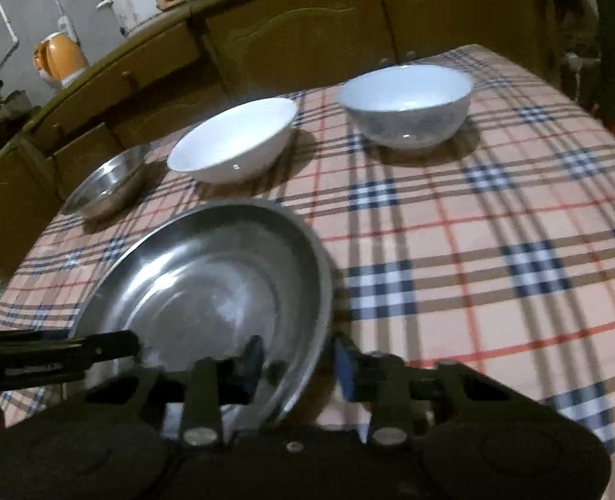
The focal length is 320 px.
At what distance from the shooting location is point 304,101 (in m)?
0.447

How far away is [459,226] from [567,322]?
9.8 cm

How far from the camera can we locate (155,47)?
0.562 m

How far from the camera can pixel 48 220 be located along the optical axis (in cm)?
90.4

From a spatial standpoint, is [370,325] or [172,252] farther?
[172,252]

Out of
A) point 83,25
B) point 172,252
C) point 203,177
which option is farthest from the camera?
point 83,25

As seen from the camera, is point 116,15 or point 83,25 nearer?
point 116,15

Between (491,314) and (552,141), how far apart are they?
0.209 metres

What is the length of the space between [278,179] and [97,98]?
0.702 metres

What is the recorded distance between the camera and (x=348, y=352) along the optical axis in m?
0.108

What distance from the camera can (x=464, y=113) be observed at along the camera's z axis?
231 millimetres

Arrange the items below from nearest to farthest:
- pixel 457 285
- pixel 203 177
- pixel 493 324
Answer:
pixel 493 324 → pixel 457 285 → pixel 203 177

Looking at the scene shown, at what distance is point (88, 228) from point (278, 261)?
382 mm

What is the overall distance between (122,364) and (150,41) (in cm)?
69.9

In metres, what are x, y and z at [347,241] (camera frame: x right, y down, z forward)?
(0.028, -0.006, 0.224)

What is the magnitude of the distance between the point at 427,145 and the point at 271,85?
502 millimetres

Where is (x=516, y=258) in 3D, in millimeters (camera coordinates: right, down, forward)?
(128, 3, 169)

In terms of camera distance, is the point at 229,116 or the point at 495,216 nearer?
the point at 495,216

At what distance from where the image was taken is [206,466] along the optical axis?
0.148 feet

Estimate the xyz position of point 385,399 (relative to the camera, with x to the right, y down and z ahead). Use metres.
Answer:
(0.019, 0.035, 0.069)

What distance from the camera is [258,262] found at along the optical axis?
198mm

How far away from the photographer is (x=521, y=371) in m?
0.124

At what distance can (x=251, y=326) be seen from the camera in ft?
0.575
